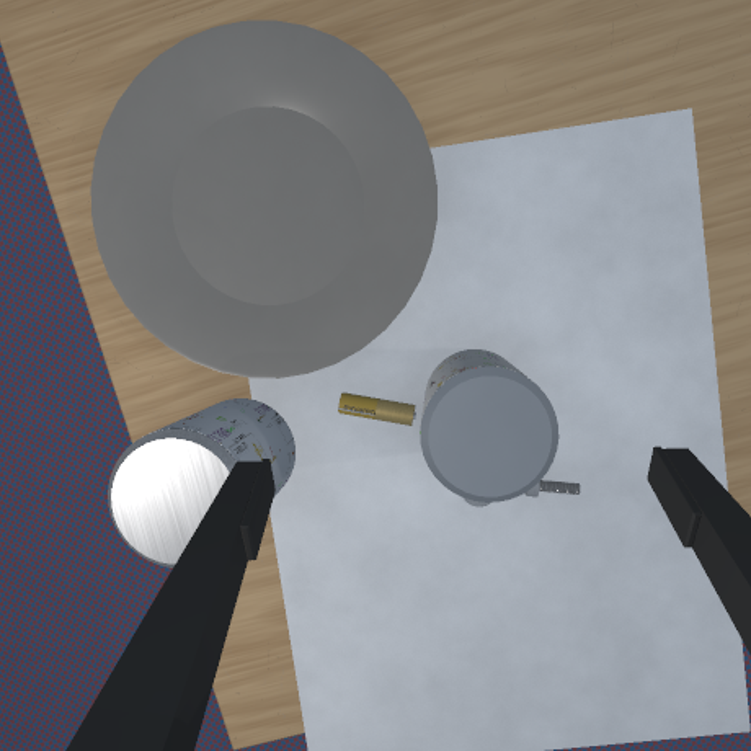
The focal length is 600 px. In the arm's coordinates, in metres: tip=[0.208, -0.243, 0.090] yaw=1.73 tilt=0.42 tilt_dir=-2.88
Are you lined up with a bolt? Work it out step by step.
Bolt: pixel (554, 488)
Where the gripper would land: (449, 383)
Error right in the image ≈ 0.068 m
Error up in the image ≈ -0.086 m
Image right, in the arm's axes = (cos(yaw), sin(yaw)) = (cos(1.73), sin(1.73)) = (-0.159, 0.987)
Image up, in the arm's axes = (-sin(yaw), cos(yaw)) = (-0.987, -0.159)
Move = error right · image right + error up · image up = 0.068 · (-0.159, 0.987) + (-0.086) · (-0.987, -0.159) = (0.074, 0.081) m
Target = tip + move = (0.208, -0.243) + (0.074, 0.081) = (0.282, -0.162) m
Length of the move = √(0.074² + 0.081²) = 0.110 m
Lined up (within 0.02 m)? 0.110 ≥ 0.02, so no
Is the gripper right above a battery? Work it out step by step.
Battery: pixel (376, 408)
Where the gripper would land: (449, 383)
Error right in the image ≈ -0.047 m
Error up in the image ≈ -0.029 m
Image right, in the arm's axes = (cos(yaw), sin(yaw)) = (cos(1.73), sin(1.73)) = (-0.159, 0.987)
Image up, in the arm's axes = (-sin(yaw), cos(yaw)) = (-0.987, -0.159)
Move = error right · image right + error up · image up = -0.047 · (-0.159, 0.987) + (-0.029) · (-0.987, -0.159) = (0.036, -0.042) m
Target = tip + move = (0.208, -0.243) + (0.036, -0.042) = (0.244, -0.285) m
Length of the move = √(0.036² + (-0.042)²) = 0.055 m
Lined up (within 0.02 m)? 0.055 ≥ 0.02, so no
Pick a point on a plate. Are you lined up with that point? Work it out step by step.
Plate: pixel (263, 199)
Where the gripper would land: (449, 383)
Error right in the image ≈ -0.117 m
Error up in the image ≈ 0.110 m
Image right, in the arm's axes = (cos(yaw), sin(yaw)) = (cos(1.73), sin(1.73)) = (-0.159, 0.987)
Image up, in the arm's axes = (-sin(yaw), cos(yaw)) = (-0.987, -0.159)
Move = error right · image right + error up · image up = -0.117 · (-0.159, 0.987) + 0.110 · (-0.987, -0.159) = (-0.090, -0.133) m
Target = tip + move = (0.208, -0.243) + (-0.090, -0.133) = (0.118, -0.376) m
Length of the move = √((-0.090)² + (-0.133)²) = 0.161 m
Lined up (within 0.02 m)? 0.161 ≥ 0.02, so no
